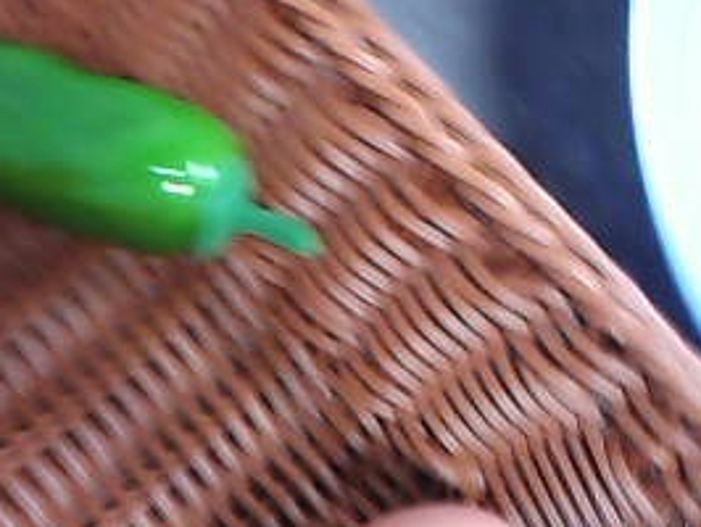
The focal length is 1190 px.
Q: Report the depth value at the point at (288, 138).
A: Depth: 23.9 centimeters.
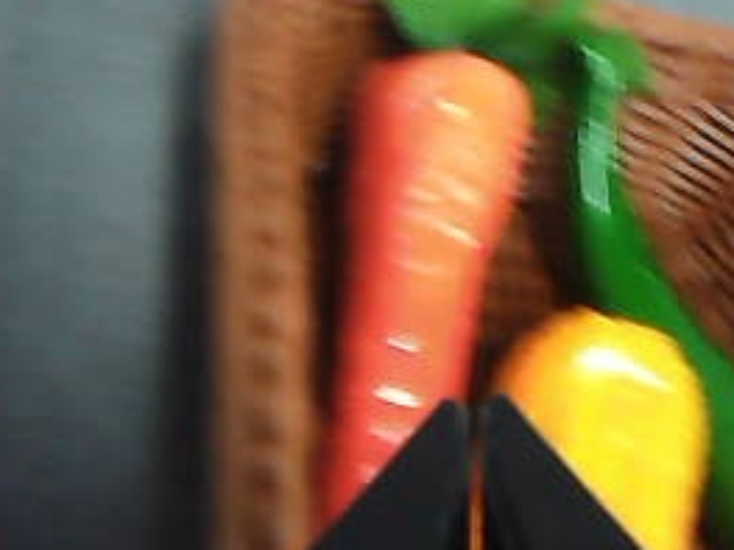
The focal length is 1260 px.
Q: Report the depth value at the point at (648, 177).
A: Depth: 37.3 centimeters.
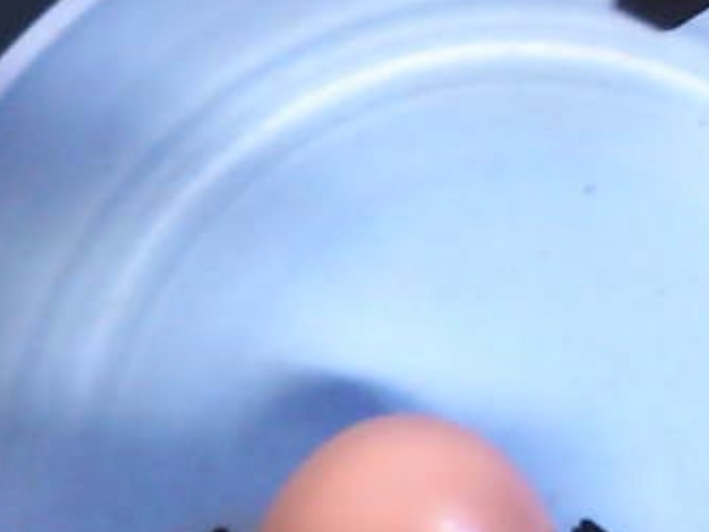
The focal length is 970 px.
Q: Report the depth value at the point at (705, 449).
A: Depth: 16.4 centimeters.
